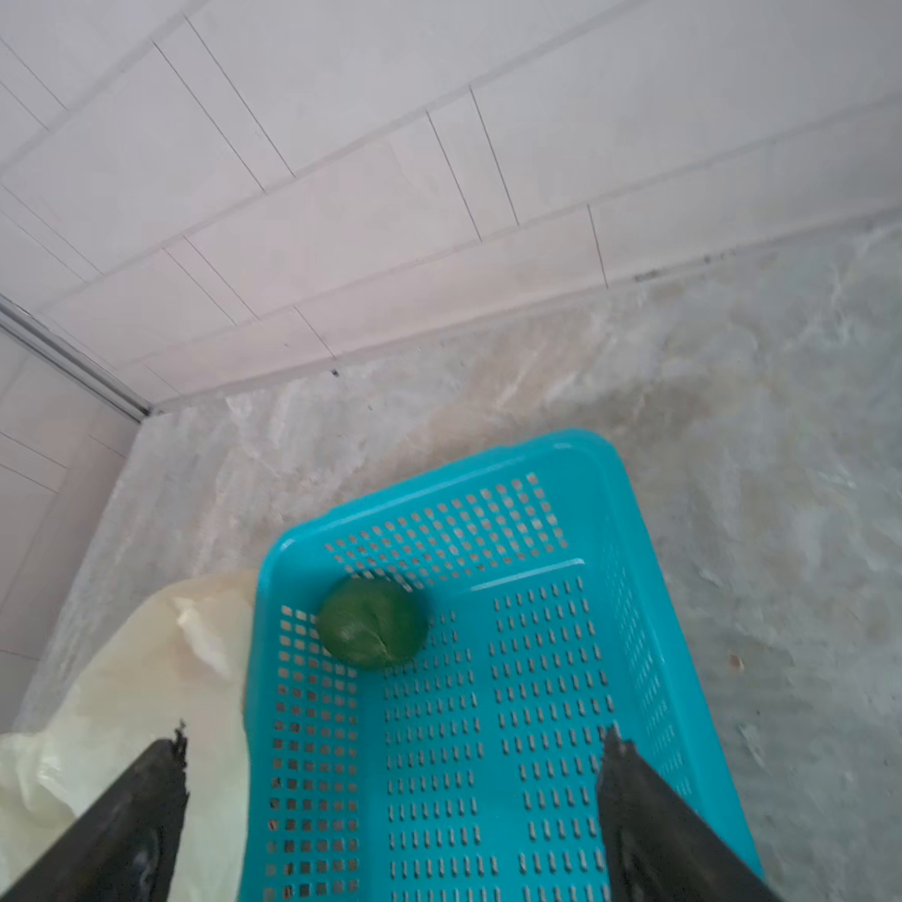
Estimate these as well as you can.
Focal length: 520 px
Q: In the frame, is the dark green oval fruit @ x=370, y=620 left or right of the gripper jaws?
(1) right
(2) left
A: 2
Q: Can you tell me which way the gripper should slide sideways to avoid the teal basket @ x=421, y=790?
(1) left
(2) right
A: 1
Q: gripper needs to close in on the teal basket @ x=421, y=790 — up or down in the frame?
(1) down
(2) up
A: 1
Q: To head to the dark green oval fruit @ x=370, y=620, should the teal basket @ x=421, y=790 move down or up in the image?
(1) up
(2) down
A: 1
